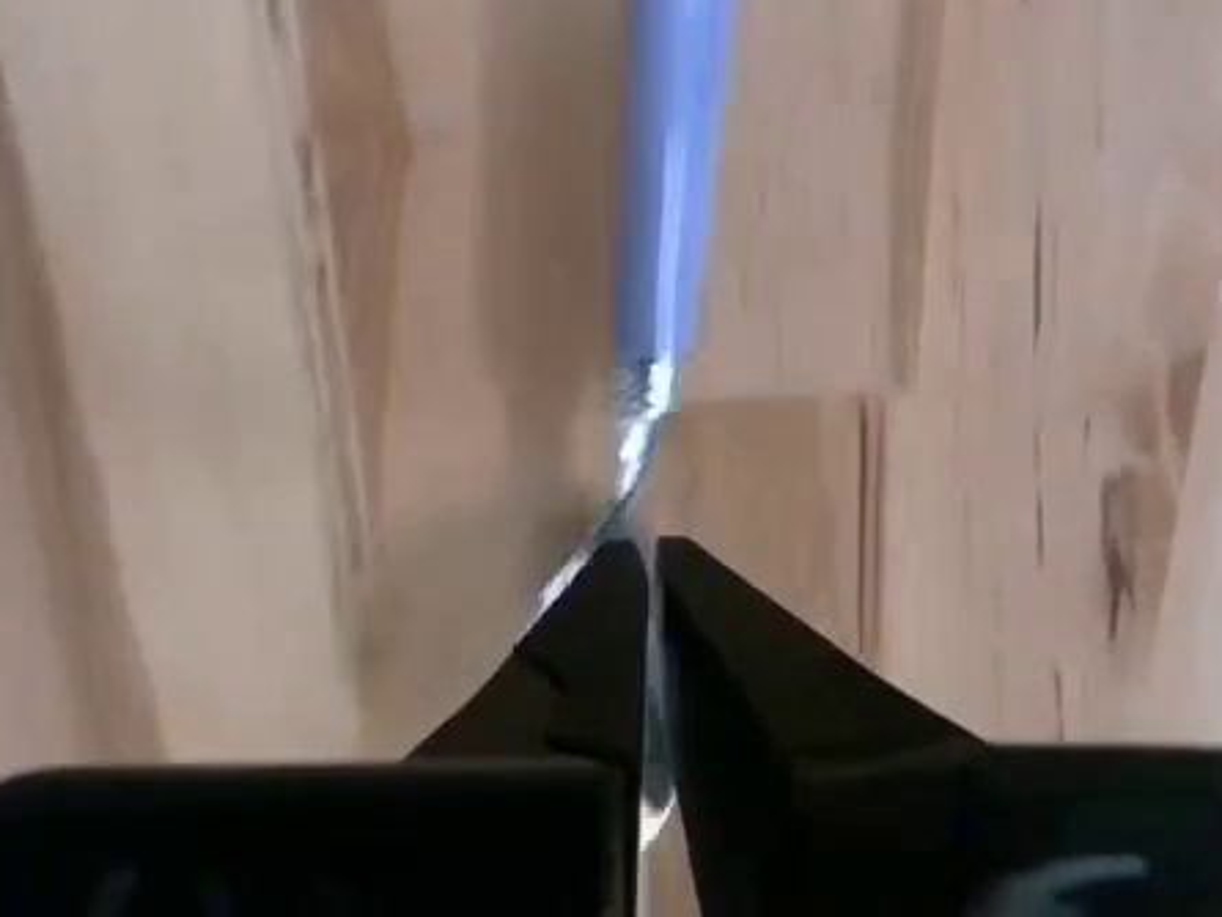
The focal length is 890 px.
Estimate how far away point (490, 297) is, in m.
0.131
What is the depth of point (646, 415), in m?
0.136
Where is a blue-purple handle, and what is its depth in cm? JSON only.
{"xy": [668, 89], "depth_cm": 11.9}
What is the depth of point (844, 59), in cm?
11.9
